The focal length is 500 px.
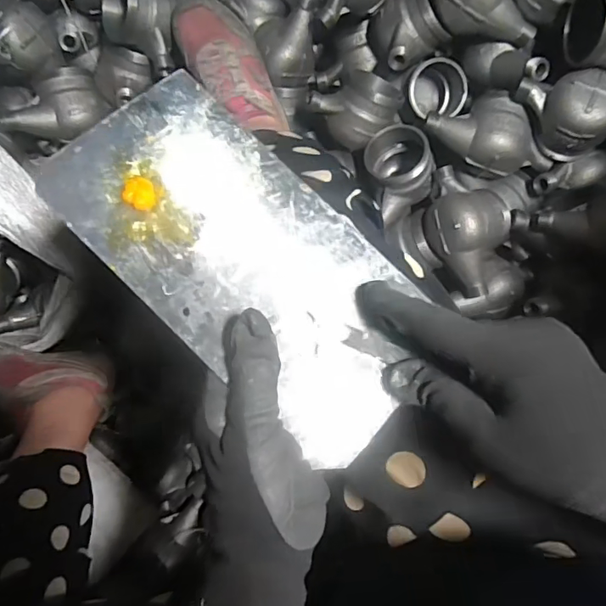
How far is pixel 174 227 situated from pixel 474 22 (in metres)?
0.491

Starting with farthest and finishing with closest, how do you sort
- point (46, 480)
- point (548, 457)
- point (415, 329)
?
1. point (46, 480)
2. point (415, 329)
3. point (548, 457)

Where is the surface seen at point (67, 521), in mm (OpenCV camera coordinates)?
(-242, 225, 516)

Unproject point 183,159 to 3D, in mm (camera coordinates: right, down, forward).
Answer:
(-71, -85, 298)

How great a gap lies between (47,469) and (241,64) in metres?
0.508

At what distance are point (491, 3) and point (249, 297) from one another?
49.3 cm

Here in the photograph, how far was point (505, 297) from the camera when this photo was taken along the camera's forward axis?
631 millimetres

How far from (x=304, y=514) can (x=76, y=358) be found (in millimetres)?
519

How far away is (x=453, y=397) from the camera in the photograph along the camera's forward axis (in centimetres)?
24.4

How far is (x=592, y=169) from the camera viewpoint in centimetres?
61.2

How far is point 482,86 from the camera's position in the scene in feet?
2.101

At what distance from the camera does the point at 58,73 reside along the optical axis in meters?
0.642

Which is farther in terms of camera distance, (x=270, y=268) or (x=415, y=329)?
(x=270, y=268)

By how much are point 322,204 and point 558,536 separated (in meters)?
0.242

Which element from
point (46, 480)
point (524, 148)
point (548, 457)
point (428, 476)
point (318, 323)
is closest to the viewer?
point (548, 457)

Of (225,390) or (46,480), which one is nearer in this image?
(225,390)

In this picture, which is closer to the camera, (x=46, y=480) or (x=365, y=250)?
(x=365, y=250)

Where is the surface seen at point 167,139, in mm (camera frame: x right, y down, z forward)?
(-81, -97, 299)

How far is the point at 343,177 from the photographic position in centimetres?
38.5

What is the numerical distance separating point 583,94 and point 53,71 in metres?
0.630

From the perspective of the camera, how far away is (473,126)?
1.951ft

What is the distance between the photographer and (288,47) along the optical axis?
2.093ft

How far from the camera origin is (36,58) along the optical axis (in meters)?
0.613
